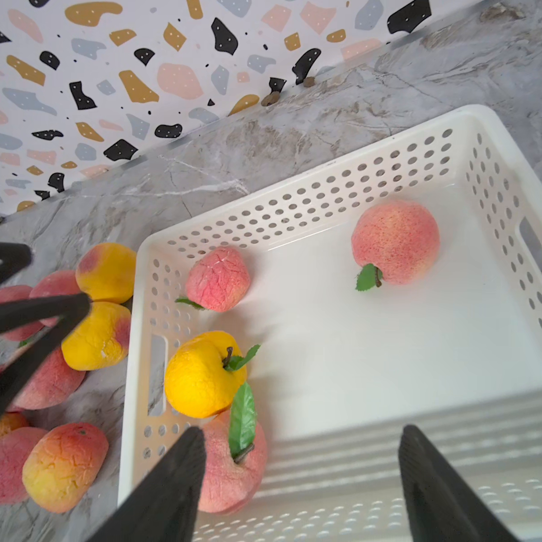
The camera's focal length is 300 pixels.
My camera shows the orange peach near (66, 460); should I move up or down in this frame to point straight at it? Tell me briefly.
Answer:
Down in the wrist-cam view.
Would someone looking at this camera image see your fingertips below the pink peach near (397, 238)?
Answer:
Yes.
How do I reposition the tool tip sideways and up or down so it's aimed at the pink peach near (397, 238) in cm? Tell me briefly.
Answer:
Go 7.2 cm to the right and 0.2 cm up.
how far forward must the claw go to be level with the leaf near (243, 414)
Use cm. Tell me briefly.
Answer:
Still 10.4 cm.
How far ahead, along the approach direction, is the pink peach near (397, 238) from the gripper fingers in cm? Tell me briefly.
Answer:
Estimated 16.0 cm.
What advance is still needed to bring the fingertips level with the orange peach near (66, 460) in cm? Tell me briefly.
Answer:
Roughly 11.5 cm.
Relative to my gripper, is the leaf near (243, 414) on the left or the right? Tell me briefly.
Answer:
Should be left.
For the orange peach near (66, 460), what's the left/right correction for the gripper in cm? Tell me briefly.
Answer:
My estimate is 22.1 cm to the left.
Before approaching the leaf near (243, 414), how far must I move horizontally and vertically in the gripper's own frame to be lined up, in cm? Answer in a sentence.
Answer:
The gripper should go 4.7 cm to the left and 11.5 cm down.
